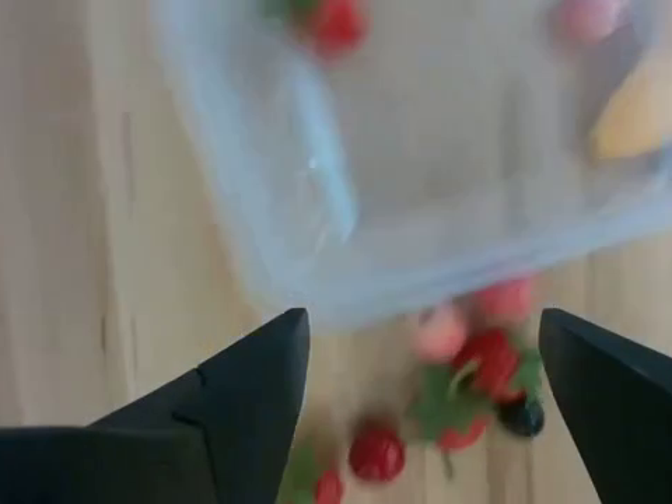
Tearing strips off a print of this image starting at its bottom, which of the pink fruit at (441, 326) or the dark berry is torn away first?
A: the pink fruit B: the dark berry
B
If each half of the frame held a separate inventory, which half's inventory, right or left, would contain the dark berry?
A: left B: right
B
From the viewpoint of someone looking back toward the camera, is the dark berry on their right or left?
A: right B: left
B
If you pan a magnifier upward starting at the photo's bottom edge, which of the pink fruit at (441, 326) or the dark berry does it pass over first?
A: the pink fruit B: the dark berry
B
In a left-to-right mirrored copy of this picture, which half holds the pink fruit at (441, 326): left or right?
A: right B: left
B
